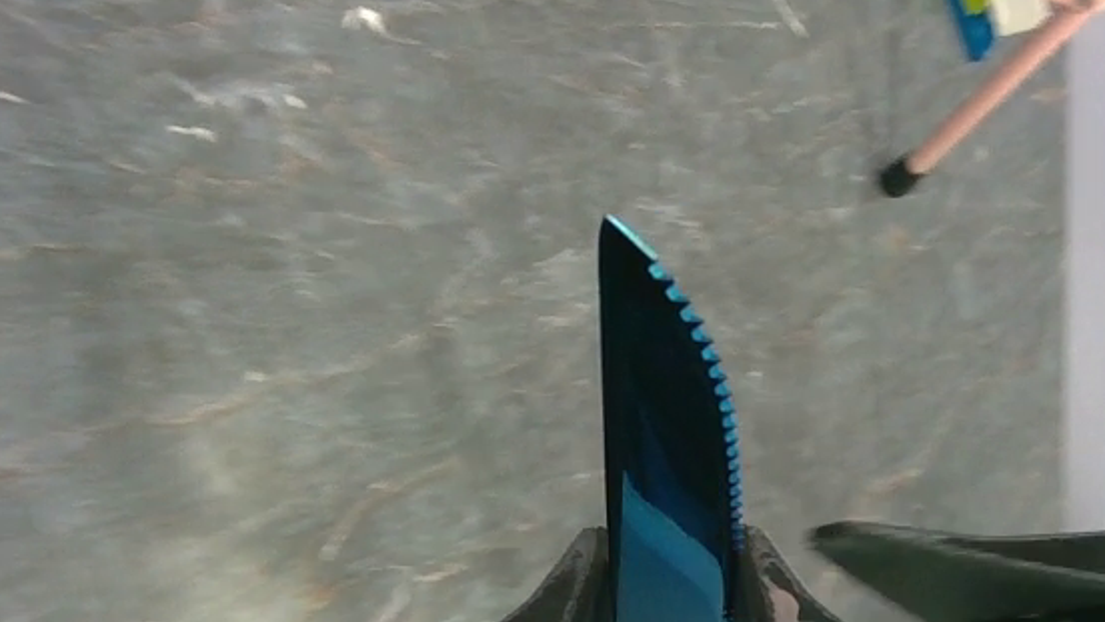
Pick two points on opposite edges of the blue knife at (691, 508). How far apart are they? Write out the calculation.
Physical span ≈ 2.0 cm
Endpoints: (606, 512), (738, 507)
Span in pixels = √((738 − 606)² + (512 − 507)²) = 132 px
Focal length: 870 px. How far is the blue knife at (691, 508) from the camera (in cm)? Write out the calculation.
Distance = focal length × physical span / span in pixels = 870 × 2.0 / 132 = 13.2 cm
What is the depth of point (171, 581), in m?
0.26
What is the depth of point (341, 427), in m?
0.30
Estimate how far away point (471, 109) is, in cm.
32.3
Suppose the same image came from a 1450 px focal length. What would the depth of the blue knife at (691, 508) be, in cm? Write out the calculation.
Distance = focal length × physical span / span in pixels = 1450 × 2.0 / 132 = 22.0 cm
